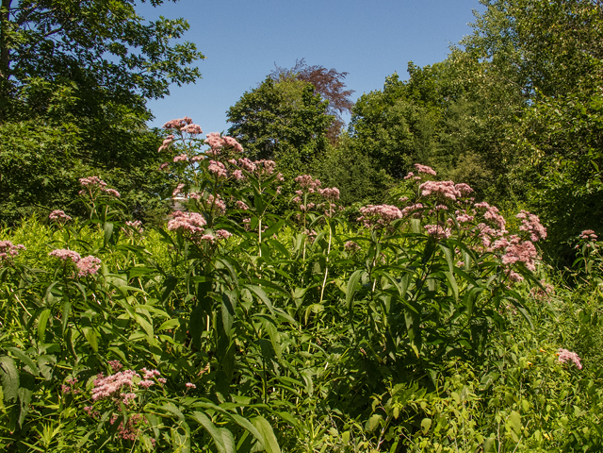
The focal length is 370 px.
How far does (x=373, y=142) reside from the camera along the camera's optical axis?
61.6 feet

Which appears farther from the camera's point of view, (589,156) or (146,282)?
(589,156)

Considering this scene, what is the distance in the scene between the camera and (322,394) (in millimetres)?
1943

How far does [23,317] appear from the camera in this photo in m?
1.69

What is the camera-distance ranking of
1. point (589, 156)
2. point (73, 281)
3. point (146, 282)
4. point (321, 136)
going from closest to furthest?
point (73, 281)
point (146, 282)
point (589, 156)
point (321, 136)

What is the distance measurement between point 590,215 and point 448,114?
18.5m

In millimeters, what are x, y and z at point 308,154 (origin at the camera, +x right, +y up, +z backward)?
(374, 3814, -19406)

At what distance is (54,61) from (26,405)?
36.7 ft

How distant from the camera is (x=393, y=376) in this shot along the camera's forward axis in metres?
1.89

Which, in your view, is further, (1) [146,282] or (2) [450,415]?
(1) [146,282]

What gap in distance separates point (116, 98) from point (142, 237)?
8877 millimetres

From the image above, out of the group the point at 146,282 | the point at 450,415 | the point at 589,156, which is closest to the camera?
the point at 450,415

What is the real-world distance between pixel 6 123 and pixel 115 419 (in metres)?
9.07

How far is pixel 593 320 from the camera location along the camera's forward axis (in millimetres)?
2676

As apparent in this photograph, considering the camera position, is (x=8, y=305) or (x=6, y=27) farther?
(x=6, y=27)

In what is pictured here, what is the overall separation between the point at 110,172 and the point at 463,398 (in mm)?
9678

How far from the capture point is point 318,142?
20.0 m

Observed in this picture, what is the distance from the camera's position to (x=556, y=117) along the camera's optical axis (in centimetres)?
725

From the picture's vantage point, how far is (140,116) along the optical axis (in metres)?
10.5

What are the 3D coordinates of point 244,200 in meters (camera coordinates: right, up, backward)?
(-0.33, 0.15, -2.15)

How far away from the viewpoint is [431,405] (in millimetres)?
1532

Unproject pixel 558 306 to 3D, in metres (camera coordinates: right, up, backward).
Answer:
(2.11, -0.65, -3.02)

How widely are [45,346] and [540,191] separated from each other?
25.4 ft
